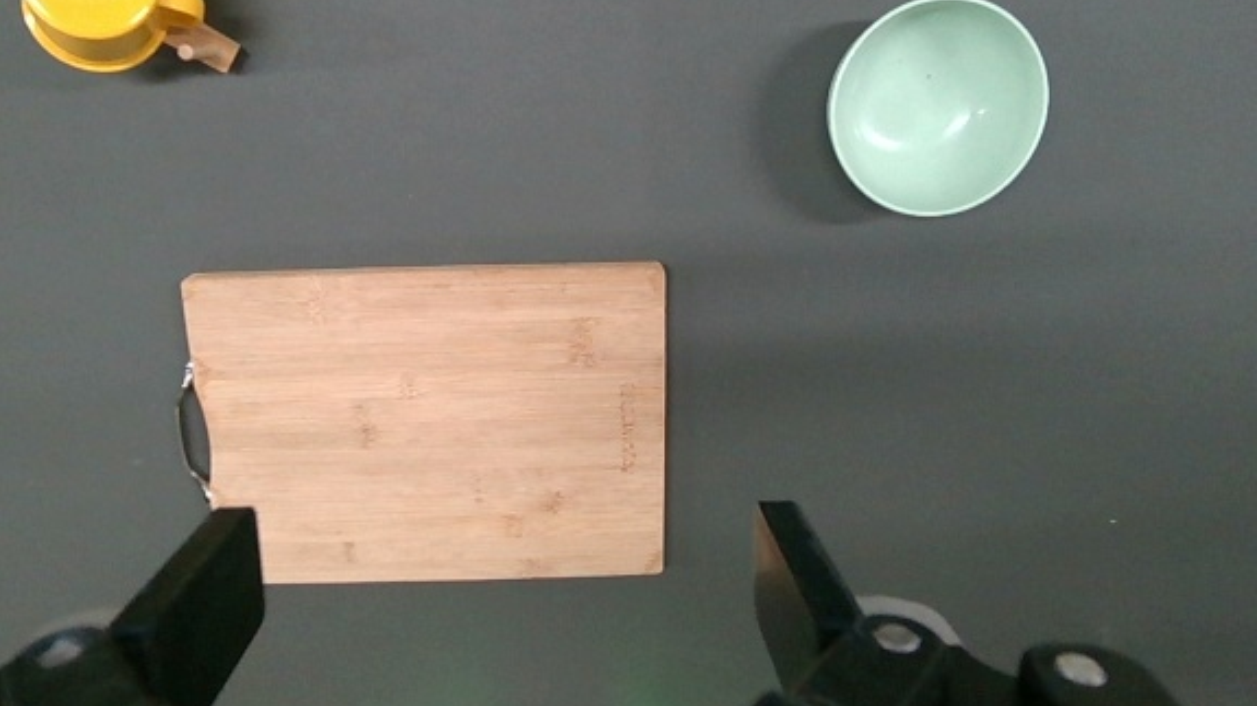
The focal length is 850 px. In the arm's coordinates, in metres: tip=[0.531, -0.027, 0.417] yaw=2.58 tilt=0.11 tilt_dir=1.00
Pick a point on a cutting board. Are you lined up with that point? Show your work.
Cutting board: at (442, 420)
Where the gripper would land: (549, 205)
Error right in the image ≈ -0.078 m
Error up in the image ≈ -0.150 m
Image right, in the arm's axes = (cos(yaw), sin(yaw)) = (cos(2.58), sin(2.58)) = (-0.846, 0.533)
Image up, in the arm's axes = (-sin(yaw), cos(yaw)) = (-0.533, -0.846)
Move = error right · image right + error up · image up = -0.078 · (-0.846, 0.533) + (-0.150) · (-0.533, -0.846) = (0.146, 0.085) m
New position = tip + move = (0.531, -0.027) + (0.146, 0.085) = (0.677, 0.058) m
Distance to move = √(0.146² + 0.085²) = 0.169 m
Lined up (within 0.02 m)? 0.169 ≥ 0.02, so no
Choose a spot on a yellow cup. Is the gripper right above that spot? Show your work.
Yellow cup: at (99, 5)
Where the gripper would land: (549, 205)
Error right in the image ≈ -0.232 m
Error up in the image ≈ 0.130 m
Image right, in the arm's axes = (cos(yaw), sin(yaw)) = (cos(2.58), sin(2.58)) = (-0.846, 0.533)
Image up, in the arm's axes = (-sin(yaw), cos(yaw)) = (-0.533, -0.846)
Move = error right · image right + error up · image up = -0.232 · (-0.846, 0.533) + 0.130 · (-0.533, -0.846) = (0.127, -0.234) m
New position = tip + move = (0.531, -0.027) + (0.127, -0.234) = (0.658, -0.261) m
Distance to move = √(0.127² + (-0.234)²) = 0.266 m
Lined up (within 0.02 m)? 0.266 ≥ 0.02, so no
